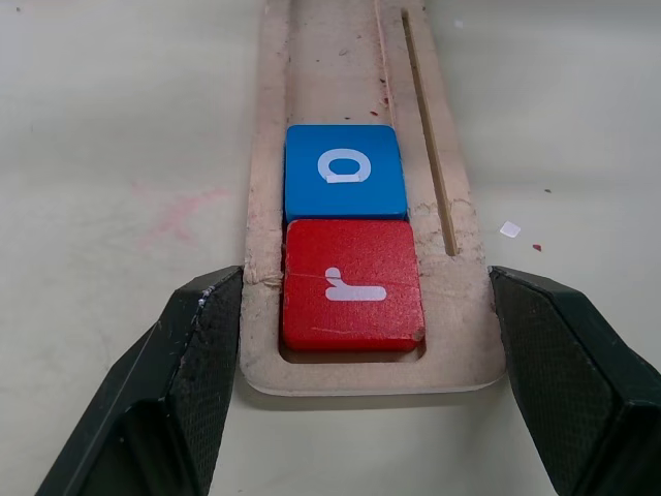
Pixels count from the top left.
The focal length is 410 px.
So which is further, the spot at [179, 264] or the spot at [570, 408]?
The spot at [179, 264].
How much further away from here is the spot at [178, 186] than the spot at [386, 299]?
1.1 inches.
Any idea how far the spot at [386, 299] is from the spot at [570, 408]?
1.6 inches.
Distance of the spot at [459, 251] from camera < 1.8 inches?
No.
From where this photo was taken, how far away is the spot at [135, 184]?
4.8 inches.
what is distance of the spot at [118, 406] to the camera
2.3 inches.
How much distance lies between the spot at [118, 406] and the spot at [135, 184], point to point?
3.2 inches.
